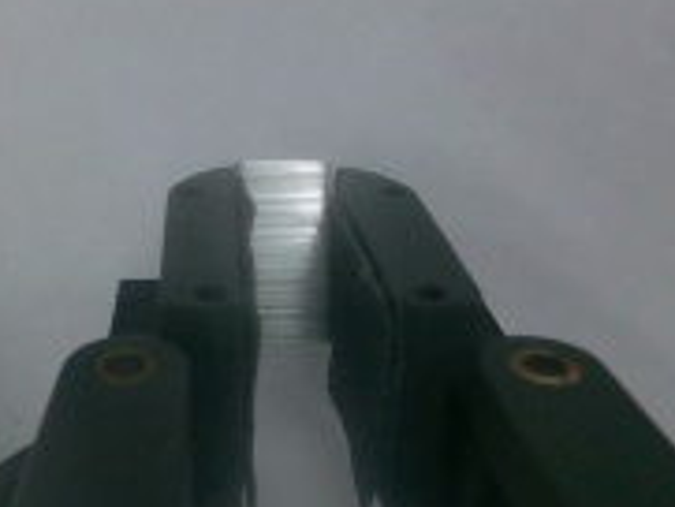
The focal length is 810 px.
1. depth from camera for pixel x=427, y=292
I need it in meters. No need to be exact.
0.08
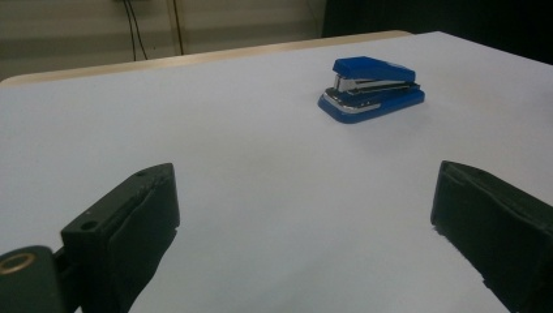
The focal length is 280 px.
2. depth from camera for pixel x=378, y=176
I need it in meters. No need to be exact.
0.24
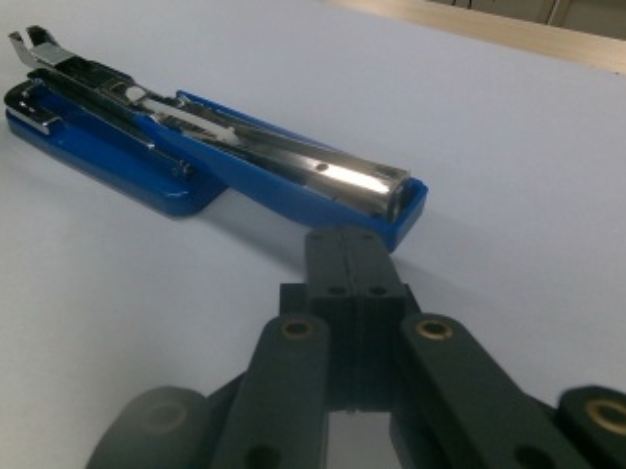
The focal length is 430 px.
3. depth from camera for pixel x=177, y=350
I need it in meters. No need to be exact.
0.13
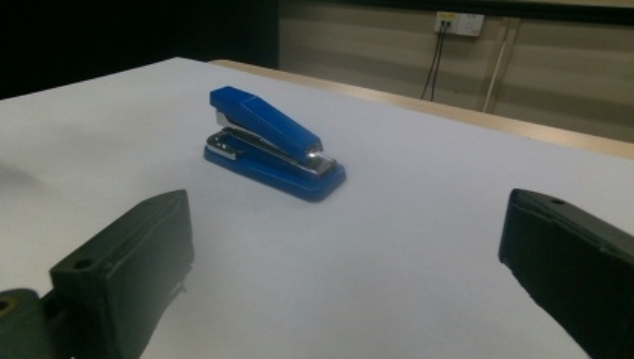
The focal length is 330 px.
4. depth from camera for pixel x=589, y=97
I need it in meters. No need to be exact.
1.17
